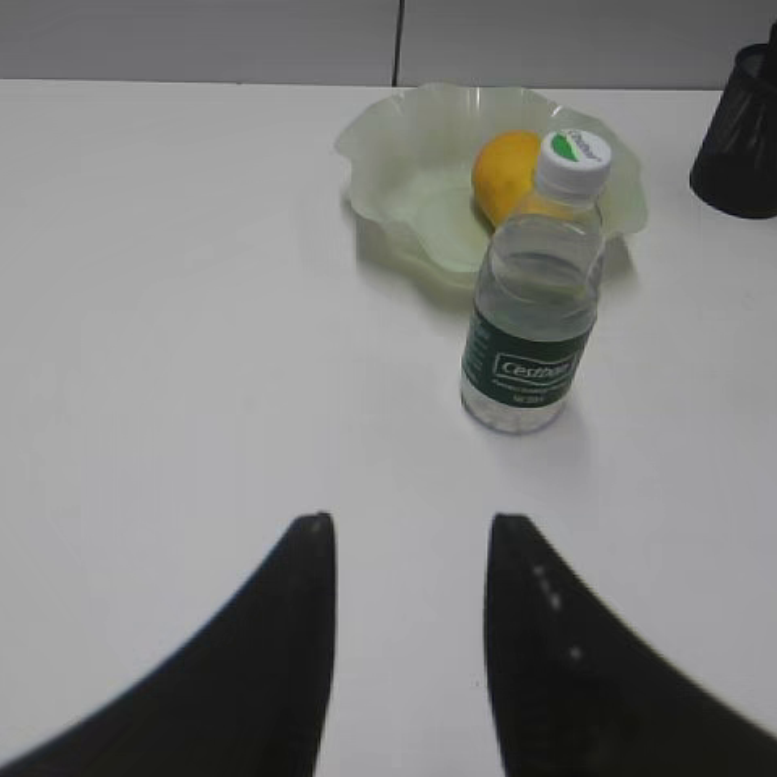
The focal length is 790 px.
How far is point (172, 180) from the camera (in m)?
0.583
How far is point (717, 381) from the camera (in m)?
0.488
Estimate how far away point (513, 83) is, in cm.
72.0
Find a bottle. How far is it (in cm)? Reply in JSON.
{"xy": [538, 290], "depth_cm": 37.3}
